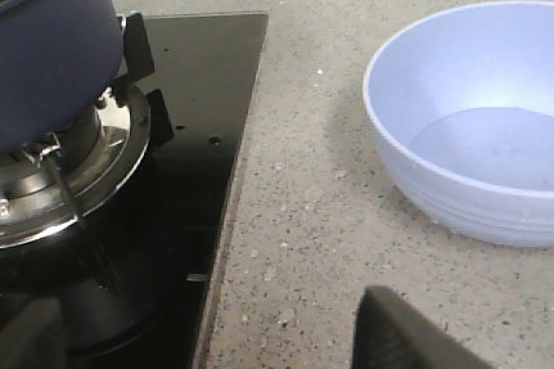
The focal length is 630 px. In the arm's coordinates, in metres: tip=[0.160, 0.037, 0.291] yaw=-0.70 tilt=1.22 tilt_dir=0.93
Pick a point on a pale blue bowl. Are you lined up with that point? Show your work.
Pale blue bowl: pixel (496, 122)
Where the gripper would land, going straight down: below the picture
Error right in the picture ≈ 0.148 m
Error up in the picture ≈ 0.231 m
Picture right, in the arm's axes = (cos(yaw), sin(yaw)) = (cos(-0.70), sin(-0.70)) = (0.765, -0.644)
Picture up, in the arm's axes = (-sin(yaw), cos(yaw)) = (0.644, 0.765)
Move = error right · picture right + error up · picture up = 0.148 · (0.765, -0.644) + 0.231 · (0.644, 0.765) = (0.262, 0.081) m
New position = tip + move = (0.160, 0.037) + (0.262, 0.081) = (0.422, 0.118) m
Length of the move = √(0.262² + 0.081²) = 0.274 m
Lined up (within 0.02 m)? 0.274 ≥ 0.02, so no
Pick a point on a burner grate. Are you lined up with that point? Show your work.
Burner grate: pixel (16, 194)
Where the gripper would land, going straight down: below the picture
Error right in the picture ≈ -0.144 m
Error up in the picture ≈ 0.215 m
Picture right, in the arm's axes = (cos(yaw), sin(yaw)) = (cos(-0.70), sin(-0.70)) = (0.765, -0.644)
Picture up, in the arm's axes = (-sin(yaw), cos(yaw)) = (0.644, 0.765)
Move = error right · picture right + error up · picture up = -0.144 · (0.765, -0.644) + 0.215 · (0.644, 0.765) = (0.028, 0.257) m
New position = tip + move = (0.160, 0.037) + (0.028, 0.257) = (0.188, 0.294) m
Length of the move = √(0.028² + 0.257²) = 0.259 m
Lined up (within 0.02 m)? 0.259 ≥ 0.02, so no
